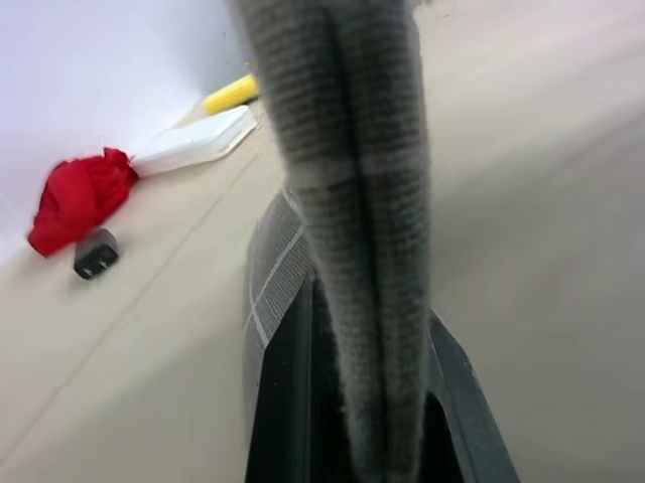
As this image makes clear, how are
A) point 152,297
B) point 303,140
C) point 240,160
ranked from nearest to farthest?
point 303,140
point 152,297
point 240,160

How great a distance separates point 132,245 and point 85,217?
0.361 feet

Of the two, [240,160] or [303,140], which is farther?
[240,160]

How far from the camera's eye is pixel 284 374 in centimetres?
6.3

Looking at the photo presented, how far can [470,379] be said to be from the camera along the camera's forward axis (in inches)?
2.55

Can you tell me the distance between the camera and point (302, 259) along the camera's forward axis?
11.3 centimetres

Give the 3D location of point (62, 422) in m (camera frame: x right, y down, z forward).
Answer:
(-0.140, 0.097, 0.213)

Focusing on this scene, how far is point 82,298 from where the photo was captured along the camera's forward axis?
324 mm

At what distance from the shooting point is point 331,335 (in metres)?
0.068

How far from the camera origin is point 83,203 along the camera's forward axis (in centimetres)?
44.0

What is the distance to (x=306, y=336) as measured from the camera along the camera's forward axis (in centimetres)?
6.9

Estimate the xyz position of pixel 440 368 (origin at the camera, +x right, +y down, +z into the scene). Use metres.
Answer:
(0.019, 0.020, 0.064)

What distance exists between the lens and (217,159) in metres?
0.473

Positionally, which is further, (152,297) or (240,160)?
(240,160)

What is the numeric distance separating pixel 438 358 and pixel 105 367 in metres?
0.230

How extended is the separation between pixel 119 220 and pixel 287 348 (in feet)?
1.531

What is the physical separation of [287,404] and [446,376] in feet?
0.084

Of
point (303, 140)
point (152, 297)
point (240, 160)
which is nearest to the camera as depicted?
point (303, 140)

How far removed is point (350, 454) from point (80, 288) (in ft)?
1.164

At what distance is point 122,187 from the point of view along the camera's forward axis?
1.610ft

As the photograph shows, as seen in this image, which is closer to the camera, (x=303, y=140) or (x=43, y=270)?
(x=303, y=140)

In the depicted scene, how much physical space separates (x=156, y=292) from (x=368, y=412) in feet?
0.810

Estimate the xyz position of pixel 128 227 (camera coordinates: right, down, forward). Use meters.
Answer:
(-0.211, -0.017, 0.431)
